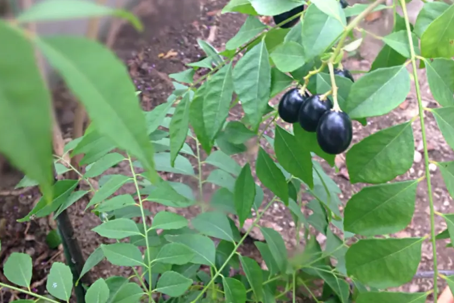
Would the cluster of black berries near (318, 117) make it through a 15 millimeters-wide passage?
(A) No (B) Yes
A
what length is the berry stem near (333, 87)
16 millimeters
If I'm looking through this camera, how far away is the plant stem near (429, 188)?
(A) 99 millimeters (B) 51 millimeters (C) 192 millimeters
C
